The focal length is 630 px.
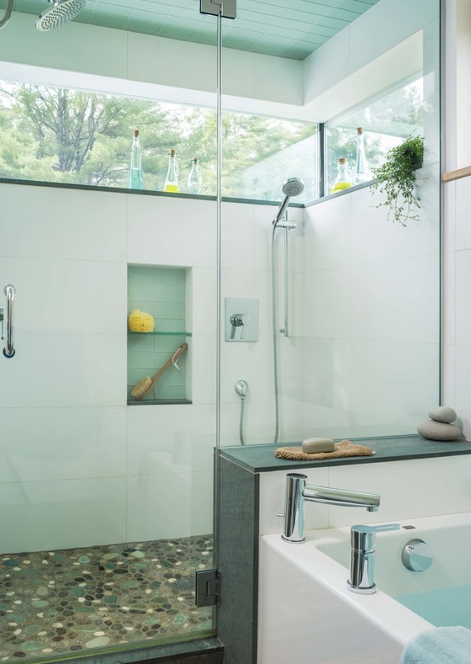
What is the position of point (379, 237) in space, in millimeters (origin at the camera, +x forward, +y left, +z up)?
(2423, -561, 367)

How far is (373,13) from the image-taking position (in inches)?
93.0

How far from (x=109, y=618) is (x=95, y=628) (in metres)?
0.05

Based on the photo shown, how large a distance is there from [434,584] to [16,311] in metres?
1.55

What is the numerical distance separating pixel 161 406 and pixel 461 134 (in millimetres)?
1555

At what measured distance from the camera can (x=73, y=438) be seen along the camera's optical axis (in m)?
2.03

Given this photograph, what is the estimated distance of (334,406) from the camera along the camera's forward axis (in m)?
2.31

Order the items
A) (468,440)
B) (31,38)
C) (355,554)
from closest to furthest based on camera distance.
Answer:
(355,554) → (31,38) → (468,440)

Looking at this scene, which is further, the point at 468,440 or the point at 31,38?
the point at 468,440

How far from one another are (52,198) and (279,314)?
85 centimetres

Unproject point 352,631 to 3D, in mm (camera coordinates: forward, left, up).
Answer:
(1462, -269, -683)

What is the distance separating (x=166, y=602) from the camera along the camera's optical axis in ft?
6.99

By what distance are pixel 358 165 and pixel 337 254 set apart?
364 mm

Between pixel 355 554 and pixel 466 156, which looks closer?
pixel 355 554

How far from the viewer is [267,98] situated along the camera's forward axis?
221 centimetres

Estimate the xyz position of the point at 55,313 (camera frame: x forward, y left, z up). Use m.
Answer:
(2.00, 0.57, 0.06)

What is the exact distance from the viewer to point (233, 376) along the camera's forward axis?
2179 mm

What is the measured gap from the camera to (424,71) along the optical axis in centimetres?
248

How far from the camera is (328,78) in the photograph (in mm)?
2286

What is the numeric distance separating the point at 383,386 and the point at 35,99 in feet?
5.22

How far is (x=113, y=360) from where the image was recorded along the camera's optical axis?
204cm

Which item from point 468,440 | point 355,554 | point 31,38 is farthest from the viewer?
point 468,440

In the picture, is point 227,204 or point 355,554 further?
point 227,204
